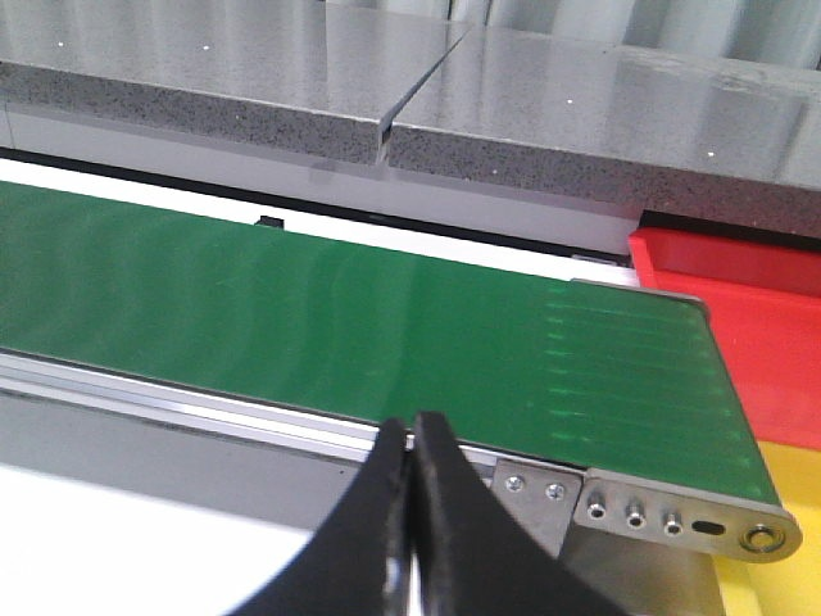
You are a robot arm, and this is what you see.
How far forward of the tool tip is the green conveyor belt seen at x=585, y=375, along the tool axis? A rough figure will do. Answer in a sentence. Counting only the direction the gripper points, the green conveyor belt seen at x=585, y=375 is ahead of the jaw tips by 0.17 metres.
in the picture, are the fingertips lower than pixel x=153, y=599 No.
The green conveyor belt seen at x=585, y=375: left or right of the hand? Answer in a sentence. To center on the green conveyor belt seen at x=585, y=375, the arm must translate right.
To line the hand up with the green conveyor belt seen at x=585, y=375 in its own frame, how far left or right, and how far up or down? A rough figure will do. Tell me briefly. The gripper should go 0.08 metres right and 0.07 metres down.
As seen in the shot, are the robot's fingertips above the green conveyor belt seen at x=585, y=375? No.
